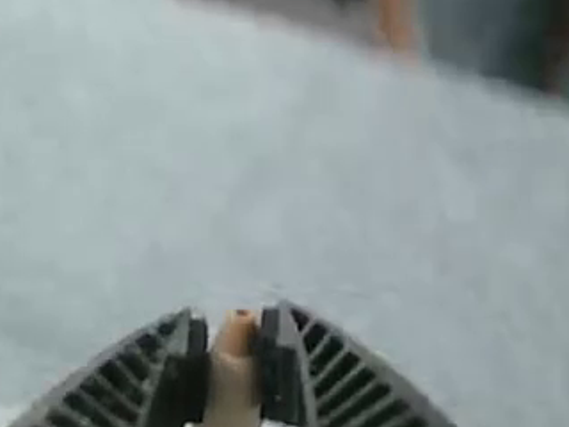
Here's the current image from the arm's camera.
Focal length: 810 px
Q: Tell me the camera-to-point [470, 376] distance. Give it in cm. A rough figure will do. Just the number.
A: 37
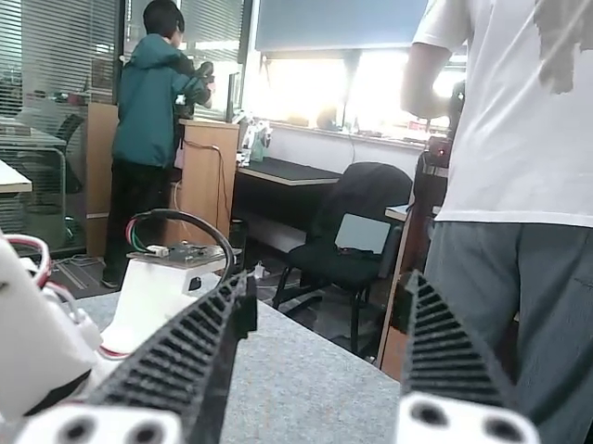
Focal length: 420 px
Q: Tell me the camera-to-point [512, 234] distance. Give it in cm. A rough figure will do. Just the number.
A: 63
